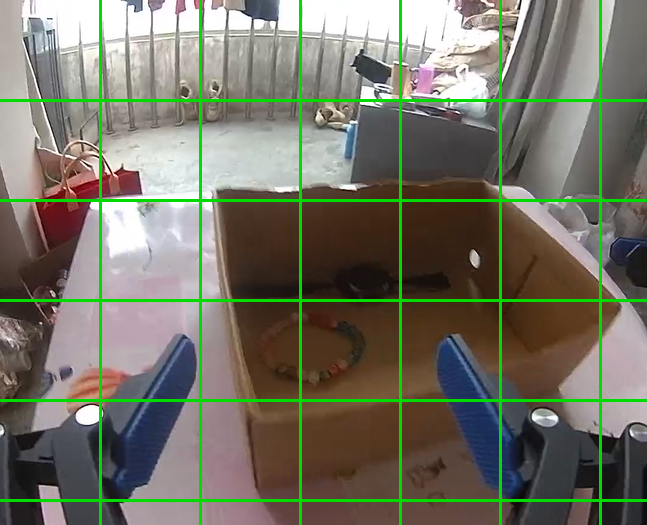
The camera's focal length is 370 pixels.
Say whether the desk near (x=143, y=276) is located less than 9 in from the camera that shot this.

No.

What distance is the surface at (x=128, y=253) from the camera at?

14.6 in.

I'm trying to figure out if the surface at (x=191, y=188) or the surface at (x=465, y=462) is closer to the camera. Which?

The surface at (x=465, y=462).

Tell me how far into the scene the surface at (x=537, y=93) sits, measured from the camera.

49.3 in.

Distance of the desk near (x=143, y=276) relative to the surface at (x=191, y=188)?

43.8 in.

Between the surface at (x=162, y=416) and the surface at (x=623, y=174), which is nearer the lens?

The surface at (x=162, y=416).

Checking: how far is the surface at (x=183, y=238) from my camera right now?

15.8 in.

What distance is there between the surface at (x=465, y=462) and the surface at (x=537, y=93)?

61.2 in.

